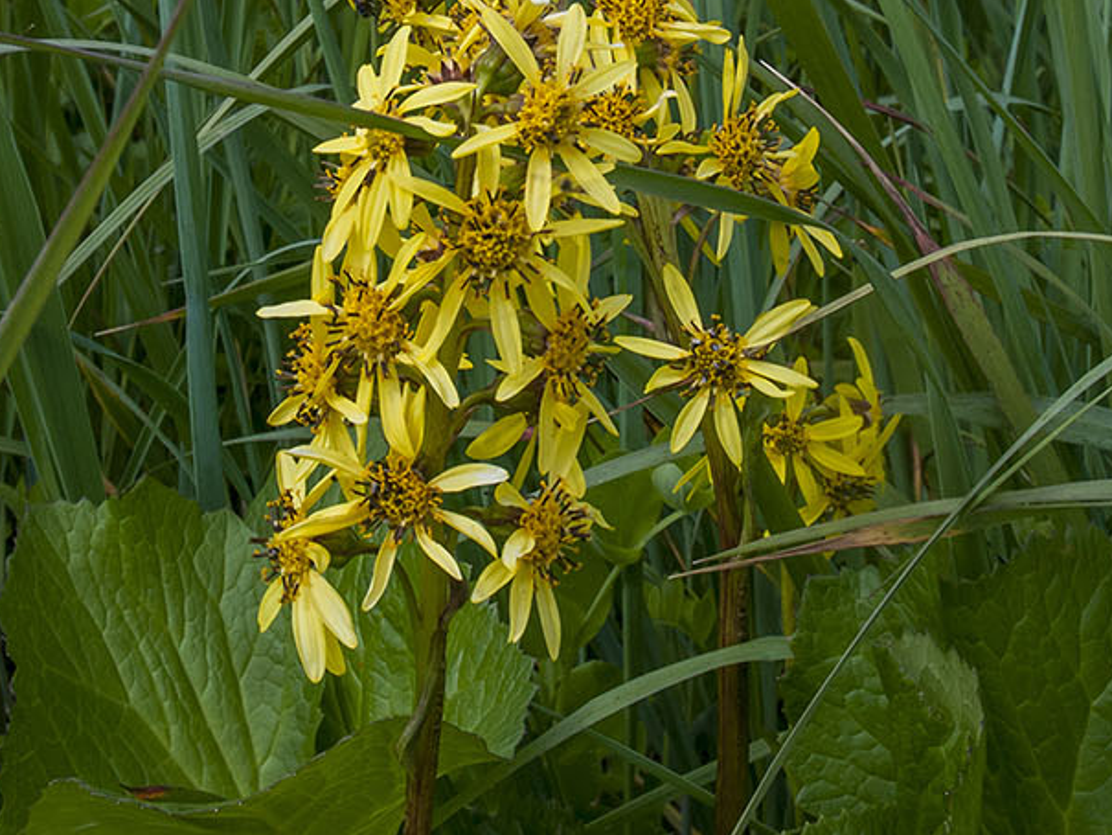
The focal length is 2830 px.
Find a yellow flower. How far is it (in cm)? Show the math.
Pixel: (381, 153)
Edges: (350, 256), (408, 30)
Size in the image = √((408 - 350)² + (256 - 30)²) = 233 px
Real size ≈ 4.3 cm
Depth = focal length × real size / size in the image = 2830 × 4.3 / 233 = 52.2 cm
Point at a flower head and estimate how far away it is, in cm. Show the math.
Pixel: (559, 114)
Edges: (548, 221), (561, 15)
Size in the image = √((561 - 548)² + (221 - 15)²) = 206 px
Real size ≈ 3.7 cm
Depth = focal length × real size / size in the image = 2830 × 3.7 / 206 = 50.8 cm
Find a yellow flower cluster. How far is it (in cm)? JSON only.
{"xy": [504, 197], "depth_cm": 51.9}
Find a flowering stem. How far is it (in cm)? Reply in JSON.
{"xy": [421, 802], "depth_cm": 53.6}
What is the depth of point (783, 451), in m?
0.565
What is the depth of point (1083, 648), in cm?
57.0
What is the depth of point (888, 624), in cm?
57.1
